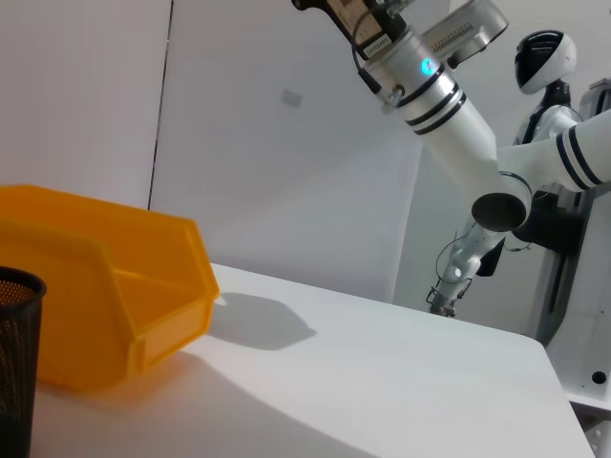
the spot at pixel (x=486, y=316) z-depth - 2.452 m
the spot at pixel (x=247, y=360) z-depth - 0.541 m
larger camera distance the spot at pixel (x=221, y=110) or the spot at pixel (x=572, y=31) - the spot at pixel (x=572, y=31)
the spot at pixel (x=136, y=124) z-depth - 0.830 m
the spot at pixel (x=388, y=227) depth estimate - 0.871 m
measured depth of the spot at pixel (x=148, y=161) - 0.882 m
